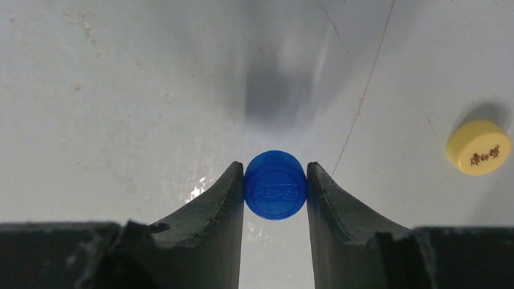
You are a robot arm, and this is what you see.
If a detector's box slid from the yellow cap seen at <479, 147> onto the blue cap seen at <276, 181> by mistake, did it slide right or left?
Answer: left
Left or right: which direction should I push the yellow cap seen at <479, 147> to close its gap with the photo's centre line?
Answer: left
